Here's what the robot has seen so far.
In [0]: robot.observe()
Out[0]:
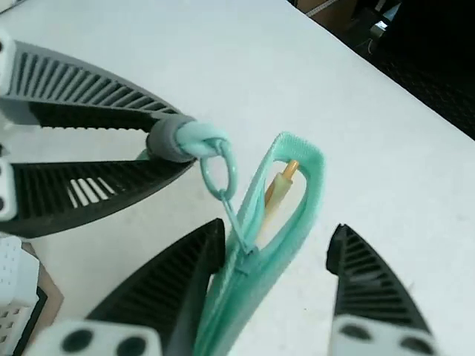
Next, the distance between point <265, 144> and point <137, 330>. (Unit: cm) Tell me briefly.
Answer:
Approximately 32.6 centimeters.
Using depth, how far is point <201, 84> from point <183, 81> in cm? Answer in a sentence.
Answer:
That's roughly 2.2 centimeters.
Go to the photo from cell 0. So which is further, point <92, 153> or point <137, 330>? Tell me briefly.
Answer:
Farther: point <92, 153>
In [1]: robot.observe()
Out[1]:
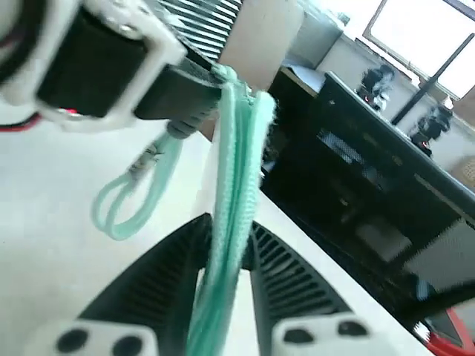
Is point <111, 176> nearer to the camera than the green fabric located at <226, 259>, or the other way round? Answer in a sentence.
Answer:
The green fabric located at <226, 259> sits closer.
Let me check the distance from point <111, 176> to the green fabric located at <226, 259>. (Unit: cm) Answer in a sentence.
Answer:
I'd say 27.3 centimeters.
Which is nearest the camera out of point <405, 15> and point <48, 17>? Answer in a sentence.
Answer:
Point <48, 17> is the nearer one.
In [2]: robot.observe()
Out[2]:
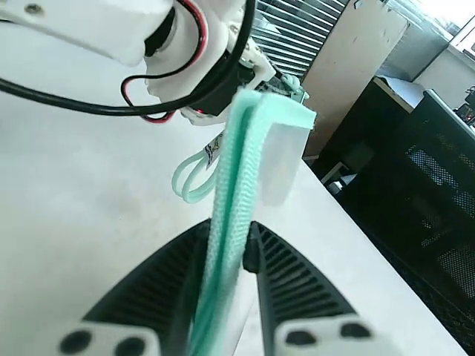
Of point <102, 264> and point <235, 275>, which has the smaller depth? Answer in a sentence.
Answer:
I'd say point <235, 275>.
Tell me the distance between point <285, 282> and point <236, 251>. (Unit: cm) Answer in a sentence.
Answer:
It's about 2.5 centimeters.
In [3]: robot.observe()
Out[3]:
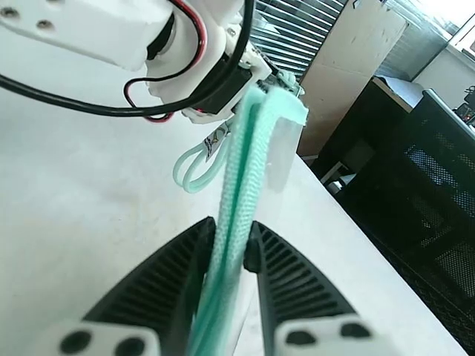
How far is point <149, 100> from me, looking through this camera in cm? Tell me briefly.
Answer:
46.7 centimeters, roughly.
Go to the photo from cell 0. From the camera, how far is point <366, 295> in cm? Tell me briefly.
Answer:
9.3 centimeters.
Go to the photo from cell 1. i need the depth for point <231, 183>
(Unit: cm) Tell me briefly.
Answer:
Somewhere near 12.2 centimeters.
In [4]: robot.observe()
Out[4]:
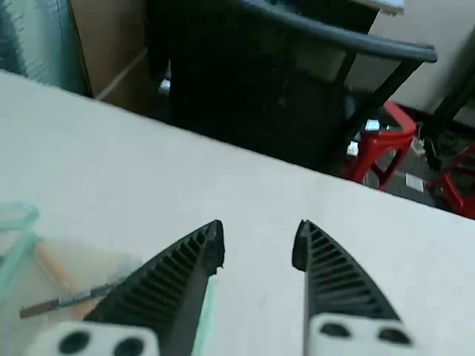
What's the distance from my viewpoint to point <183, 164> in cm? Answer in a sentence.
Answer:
It's 48.1 centimeters away.
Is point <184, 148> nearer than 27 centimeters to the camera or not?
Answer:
no
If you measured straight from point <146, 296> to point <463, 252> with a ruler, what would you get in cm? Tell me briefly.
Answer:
Straight line: 56.4 centimeters.
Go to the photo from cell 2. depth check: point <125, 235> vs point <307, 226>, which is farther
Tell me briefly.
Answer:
Point <307, 226>, by depth.
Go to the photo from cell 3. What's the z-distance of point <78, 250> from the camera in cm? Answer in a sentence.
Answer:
I'd estimate 27.4 centimeters.
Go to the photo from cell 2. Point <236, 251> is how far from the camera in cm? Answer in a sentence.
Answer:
That's 11.8 centimeters.
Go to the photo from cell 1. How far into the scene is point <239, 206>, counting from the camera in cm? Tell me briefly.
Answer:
Looks like 12.0 centimeters.
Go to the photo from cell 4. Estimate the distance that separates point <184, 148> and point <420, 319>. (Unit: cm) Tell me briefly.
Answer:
Around 38.8 centimeters.
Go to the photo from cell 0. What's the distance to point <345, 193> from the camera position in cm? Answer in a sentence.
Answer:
It's roughly 38.2 centimeters from the lens.
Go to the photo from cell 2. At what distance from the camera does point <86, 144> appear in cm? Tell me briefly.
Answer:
Depth: 34.5 centimeters.
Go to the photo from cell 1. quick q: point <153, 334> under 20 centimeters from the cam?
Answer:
yes
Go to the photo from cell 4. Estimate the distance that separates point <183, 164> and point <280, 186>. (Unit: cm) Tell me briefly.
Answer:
Around 14.7 centimeters.
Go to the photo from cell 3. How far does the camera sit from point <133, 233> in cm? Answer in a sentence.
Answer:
It's 30.7 centimeters away.
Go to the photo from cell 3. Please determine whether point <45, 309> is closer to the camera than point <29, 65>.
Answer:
yes
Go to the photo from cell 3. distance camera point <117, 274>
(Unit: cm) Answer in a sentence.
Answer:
It's about 27.7 centimeters away.
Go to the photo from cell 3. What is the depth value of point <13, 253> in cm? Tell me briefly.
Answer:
Roughly 24.6 centimeters from the viewpoint.
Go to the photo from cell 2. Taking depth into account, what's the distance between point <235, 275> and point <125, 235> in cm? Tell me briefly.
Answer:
Roughly 21.2 centimeters.
